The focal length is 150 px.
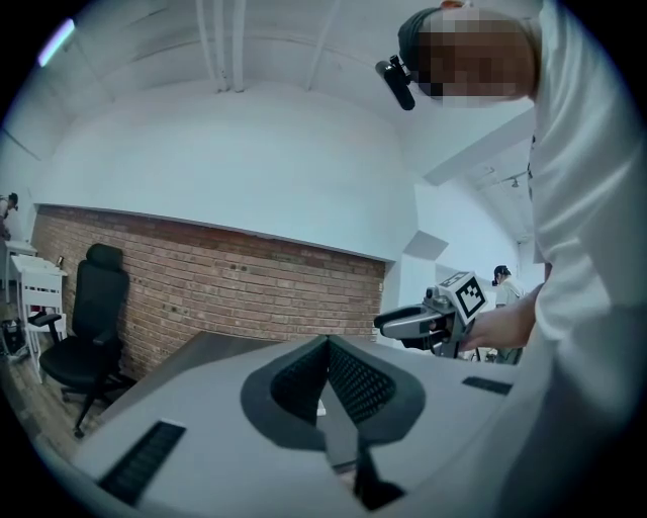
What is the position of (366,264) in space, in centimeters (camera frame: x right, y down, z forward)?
(34.5, 4.7, 118.8)

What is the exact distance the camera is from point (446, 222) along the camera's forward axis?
107.8 centimetres

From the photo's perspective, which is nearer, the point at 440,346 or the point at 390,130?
the point at 440,346

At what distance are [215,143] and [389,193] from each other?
1428 mm

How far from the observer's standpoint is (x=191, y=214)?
74.9cm

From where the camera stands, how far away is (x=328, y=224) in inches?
38.71

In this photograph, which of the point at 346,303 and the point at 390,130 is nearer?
the point at 346,303

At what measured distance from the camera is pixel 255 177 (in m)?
0.885

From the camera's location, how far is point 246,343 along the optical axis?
2.622 feet

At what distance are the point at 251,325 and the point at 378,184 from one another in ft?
4.686

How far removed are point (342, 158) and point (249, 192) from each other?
0.761 metres

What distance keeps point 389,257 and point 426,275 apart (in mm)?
377

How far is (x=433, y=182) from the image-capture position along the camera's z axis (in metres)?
1.082

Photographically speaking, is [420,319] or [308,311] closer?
[420,319]

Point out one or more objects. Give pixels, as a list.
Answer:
- black office chair (91, 324)

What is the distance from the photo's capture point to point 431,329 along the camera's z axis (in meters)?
0.209

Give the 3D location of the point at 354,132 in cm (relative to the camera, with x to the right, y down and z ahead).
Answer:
(29.2, -118.6, 117.3)

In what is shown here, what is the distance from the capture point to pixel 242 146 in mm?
878
